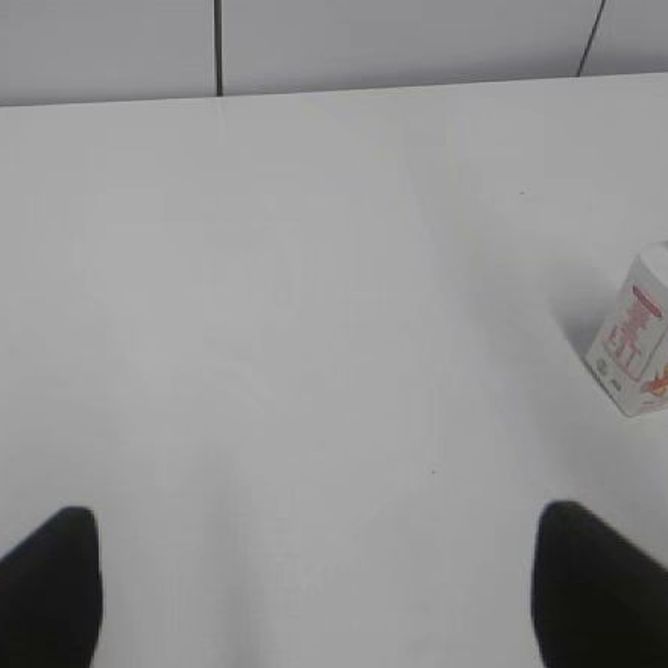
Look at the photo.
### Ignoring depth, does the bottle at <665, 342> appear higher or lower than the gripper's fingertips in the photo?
higher

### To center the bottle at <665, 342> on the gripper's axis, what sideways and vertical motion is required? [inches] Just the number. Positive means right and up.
[8, -3]

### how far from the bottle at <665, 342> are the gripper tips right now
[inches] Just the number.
14

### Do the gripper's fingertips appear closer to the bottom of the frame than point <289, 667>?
no

